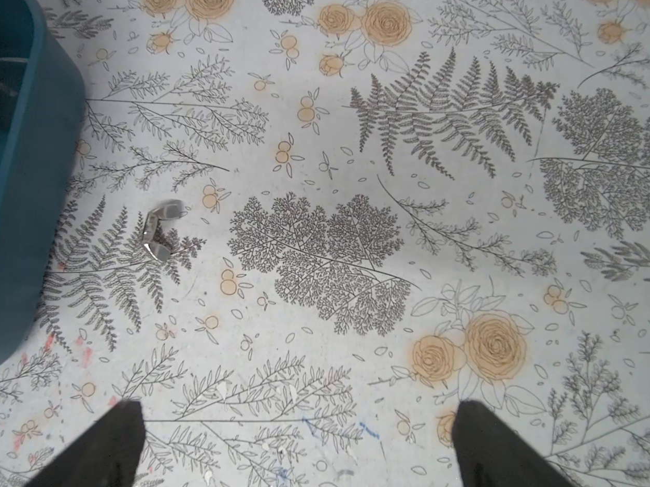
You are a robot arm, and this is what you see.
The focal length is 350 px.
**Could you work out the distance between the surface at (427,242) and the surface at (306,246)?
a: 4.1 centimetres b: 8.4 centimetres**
b

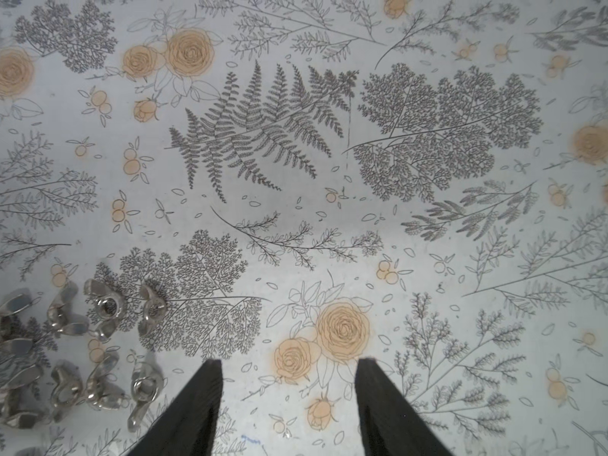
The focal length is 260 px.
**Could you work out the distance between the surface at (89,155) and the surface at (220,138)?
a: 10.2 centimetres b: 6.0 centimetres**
a

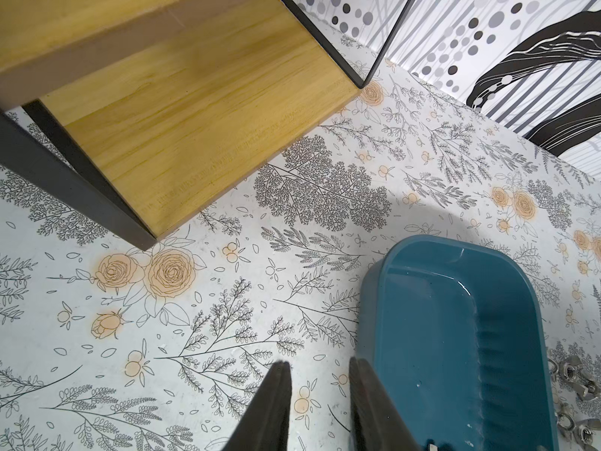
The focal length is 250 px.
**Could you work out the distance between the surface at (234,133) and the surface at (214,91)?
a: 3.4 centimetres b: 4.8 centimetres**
b

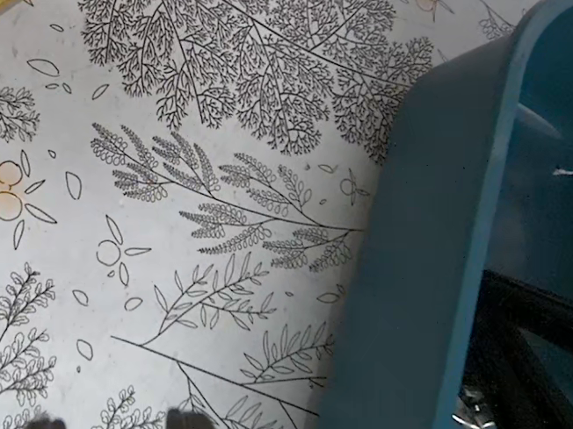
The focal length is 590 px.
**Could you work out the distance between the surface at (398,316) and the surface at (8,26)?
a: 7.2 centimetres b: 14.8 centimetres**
b

